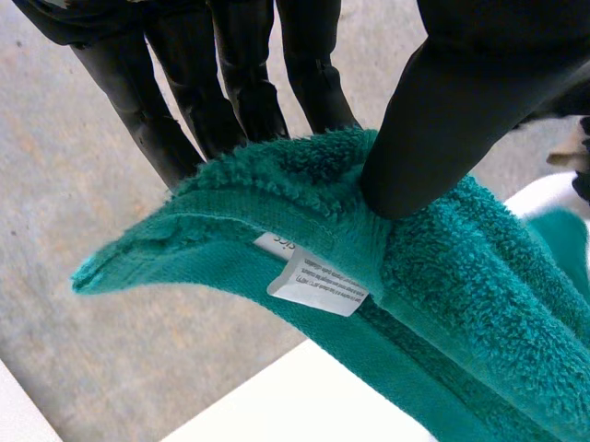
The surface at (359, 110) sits 79.9 centimeters from the camera.
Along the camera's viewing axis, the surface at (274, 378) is 68.0 centimeters out.
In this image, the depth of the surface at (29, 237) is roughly 62.1 centimeters.
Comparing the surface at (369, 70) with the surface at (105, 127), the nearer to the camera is the surface at (105, 127).
